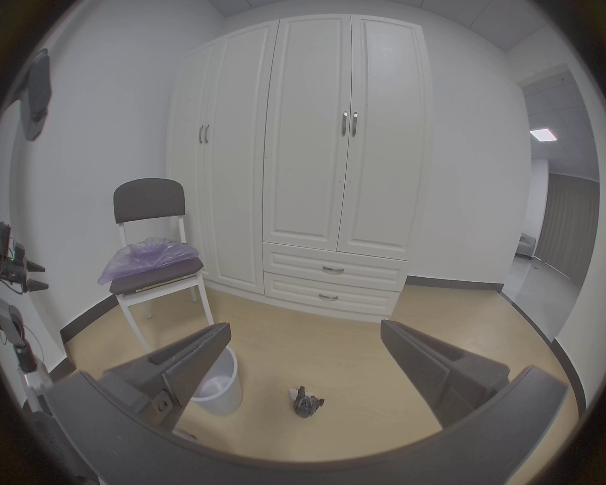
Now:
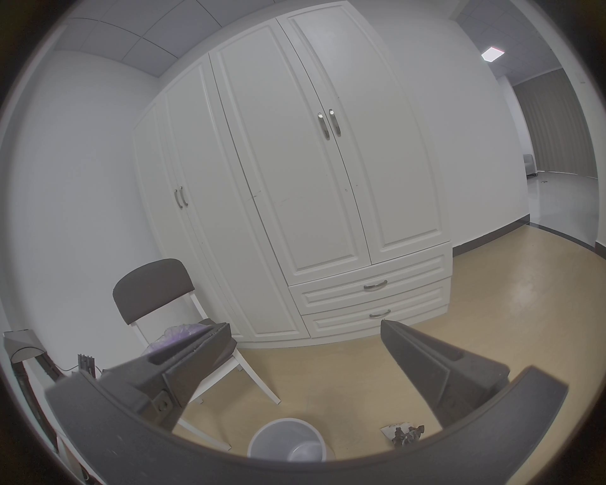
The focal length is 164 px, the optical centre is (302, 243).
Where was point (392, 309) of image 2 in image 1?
[340, 297]
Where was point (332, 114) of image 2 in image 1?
[356, 116]
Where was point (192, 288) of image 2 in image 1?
[183, 213]
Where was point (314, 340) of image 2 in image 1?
[266, 298]
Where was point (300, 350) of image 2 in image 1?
[251, 303]
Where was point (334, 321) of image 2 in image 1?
[289, 287]
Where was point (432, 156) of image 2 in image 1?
[423, 185]
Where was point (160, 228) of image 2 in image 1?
[174, 153]
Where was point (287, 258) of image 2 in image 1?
[270, 218]
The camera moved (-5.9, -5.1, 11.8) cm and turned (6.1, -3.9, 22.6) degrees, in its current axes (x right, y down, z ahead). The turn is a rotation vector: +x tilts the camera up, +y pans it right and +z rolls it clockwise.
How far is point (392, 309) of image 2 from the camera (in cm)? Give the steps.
Same point in image 1: (340, 297)
Lens distortion: too large to triangulate
Depth ~ 72.6 cm
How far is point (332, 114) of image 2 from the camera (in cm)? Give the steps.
Same point in image 1: (356, 116)
Lens distortion: too large to triangulate
Depth ~ 52.0 cm
